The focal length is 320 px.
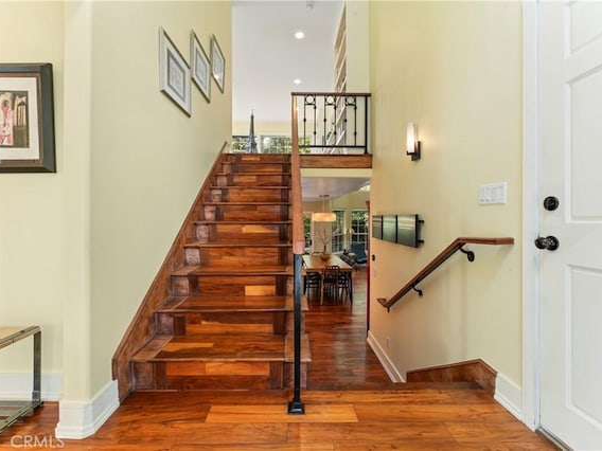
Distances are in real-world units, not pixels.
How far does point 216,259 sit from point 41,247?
132 cm

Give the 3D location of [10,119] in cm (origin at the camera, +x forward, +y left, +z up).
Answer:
(158, 144, 53)

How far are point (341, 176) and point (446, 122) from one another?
2.09 meters

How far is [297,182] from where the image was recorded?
6.93 feet

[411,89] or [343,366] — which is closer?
[411,89]

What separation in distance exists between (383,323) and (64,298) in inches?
124

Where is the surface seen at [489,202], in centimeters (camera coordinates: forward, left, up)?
(176, -102, 12)

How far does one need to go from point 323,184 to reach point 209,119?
1828mm

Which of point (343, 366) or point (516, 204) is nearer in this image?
point (516, 204)

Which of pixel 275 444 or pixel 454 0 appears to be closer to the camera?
pixel 275 444

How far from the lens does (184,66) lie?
2787 millimetres

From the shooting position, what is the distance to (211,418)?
151cm

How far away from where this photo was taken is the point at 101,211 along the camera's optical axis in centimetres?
158

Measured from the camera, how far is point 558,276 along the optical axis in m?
1.41

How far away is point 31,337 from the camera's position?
1.63 m

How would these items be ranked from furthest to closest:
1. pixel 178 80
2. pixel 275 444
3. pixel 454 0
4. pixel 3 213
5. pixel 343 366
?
pixel 343 366, pixel 178 80, pixel 454 0, pixel 3 213, pixel 275 444

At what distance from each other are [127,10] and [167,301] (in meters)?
1.84

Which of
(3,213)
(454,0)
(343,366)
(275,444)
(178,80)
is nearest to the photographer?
(275,444)

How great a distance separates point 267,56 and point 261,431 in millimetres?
6738

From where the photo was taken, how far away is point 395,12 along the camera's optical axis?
3.25m

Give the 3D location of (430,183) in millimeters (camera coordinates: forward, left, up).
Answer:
(2446, -979, 315)

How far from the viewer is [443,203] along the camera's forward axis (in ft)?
7.38

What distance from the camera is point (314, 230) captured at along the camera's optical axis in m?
11.3
